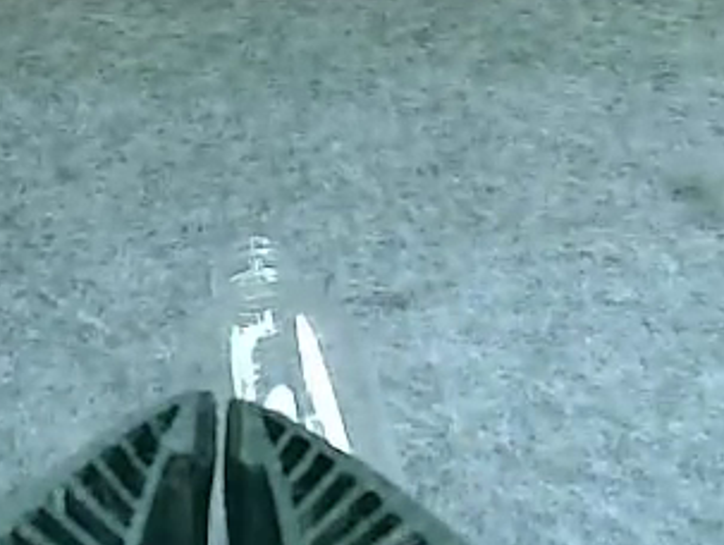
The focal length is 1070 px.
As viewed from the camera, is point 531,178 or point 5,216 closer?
point 5,216

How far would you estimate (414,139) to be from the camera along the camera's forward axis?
11.86 inches

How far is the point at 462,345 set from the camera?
253 millimetres

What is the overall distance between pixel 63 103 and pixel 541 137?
136 millimetres

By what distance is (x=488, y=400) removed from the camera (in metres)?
0.243

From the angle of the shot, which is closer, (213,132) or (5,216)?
(5,216)

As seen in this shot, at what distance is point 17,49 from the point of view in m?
0.317

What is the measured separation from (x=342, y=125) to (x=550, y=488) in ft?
0.401

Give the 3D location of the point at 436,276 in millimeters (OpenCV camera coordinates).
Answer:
(18, 1, 267)

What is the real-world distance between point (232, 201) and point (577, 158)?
0.096m

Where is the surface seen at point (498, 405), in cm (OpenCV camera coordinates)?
(3.0, 2.9, 24.2)

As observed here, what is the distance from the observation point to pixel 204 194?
11.02 inches

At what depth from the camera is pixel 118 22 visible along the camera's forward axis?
32.9 cm

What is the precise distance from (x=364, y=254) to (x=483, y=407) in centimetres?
5.2

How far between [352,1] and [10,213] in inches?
5.36

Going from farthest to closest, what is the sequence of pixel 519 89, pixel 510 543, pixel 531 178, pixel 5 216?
pixel 519 89 → pixel 531 178 → pixel 5 216 → pixel 510 543

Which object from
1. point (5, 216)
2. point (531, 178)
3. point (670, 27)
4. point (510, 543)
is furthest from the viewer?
point (670, 27)

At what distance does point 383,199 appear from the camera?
0.930 ft

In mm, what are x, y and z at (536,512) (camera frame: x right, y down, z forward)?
(35, 49, 225)

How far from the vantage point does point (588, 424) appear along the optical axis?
0.241 m

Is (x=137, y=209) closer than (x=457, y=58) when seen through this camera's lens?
Yes

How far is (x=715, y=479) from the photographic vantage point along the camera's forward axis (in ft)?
0.767

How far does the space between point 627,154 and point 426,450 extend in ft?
0.382
